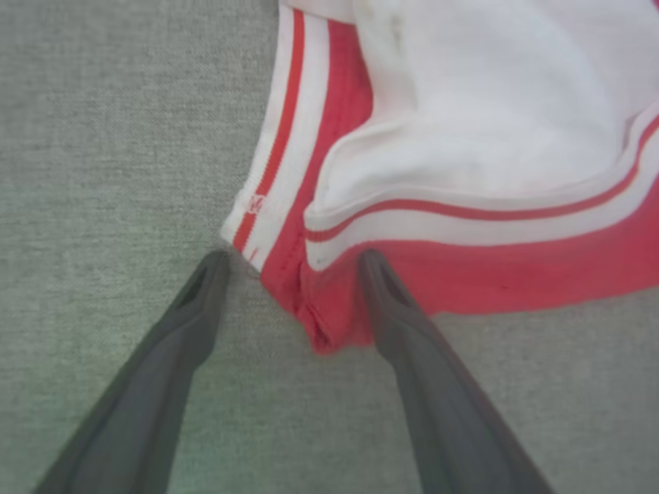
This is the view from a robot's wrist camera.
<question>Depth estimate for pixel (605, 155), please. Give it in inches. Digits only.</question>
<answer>4.6</answer>
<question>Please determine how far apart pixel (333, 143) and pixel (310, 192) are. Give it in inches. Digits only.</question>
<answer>0.7</answer>
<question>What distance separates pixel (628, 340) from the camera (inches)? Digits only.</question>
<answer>4.7</answer>
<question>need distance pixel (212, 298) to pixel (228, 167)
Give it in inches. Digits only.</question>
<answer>1.6</answer>
